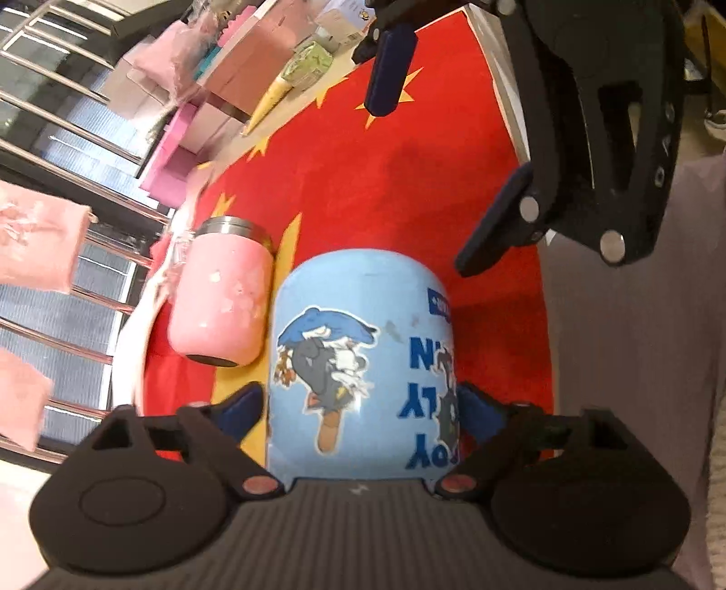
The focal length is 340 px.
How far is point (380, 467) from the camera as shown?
9.2 cm

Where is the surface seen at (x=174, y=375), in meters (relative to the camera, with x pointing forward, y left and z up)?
(0.390, 0.243, -0.096)

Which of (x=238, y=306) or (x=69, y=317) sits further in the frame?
(x=69, y=317)

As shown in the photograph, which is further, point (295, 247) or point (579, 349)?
point (295, 247)

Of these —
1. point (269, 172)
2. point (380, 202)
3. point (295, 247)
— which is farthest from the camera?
point (269, 172)

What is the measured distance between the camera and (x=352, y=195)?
24.5cm

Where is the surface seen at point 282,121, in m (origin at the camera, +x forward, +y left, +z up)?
(0.425, 0.109, 0.257)

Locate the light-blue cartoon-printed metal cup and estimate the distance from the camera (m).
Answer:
(363, 372), 0.103 m

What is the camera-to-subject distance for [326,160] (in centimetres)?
29.0

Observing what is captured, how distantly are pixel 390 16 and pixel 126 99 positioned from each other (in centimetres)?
82.9

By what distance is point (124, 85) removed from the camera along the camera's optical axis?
52.9 cm

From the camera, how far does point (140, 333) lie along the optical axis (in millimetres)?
532

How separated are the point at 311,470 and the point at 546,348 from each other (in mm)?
101

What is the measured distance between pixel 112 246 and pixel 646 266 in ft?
2.92

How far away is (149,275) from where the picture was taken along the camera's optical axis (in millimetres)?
658

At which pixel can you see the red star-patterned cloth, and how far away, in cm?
(385, 181), 22.5 cm

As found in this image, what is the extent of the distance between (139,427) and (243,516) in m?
0.05

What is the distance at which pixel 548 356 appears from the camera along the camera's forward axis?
122 millimetres

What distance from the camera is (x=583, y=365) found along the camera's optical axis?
11.0cm
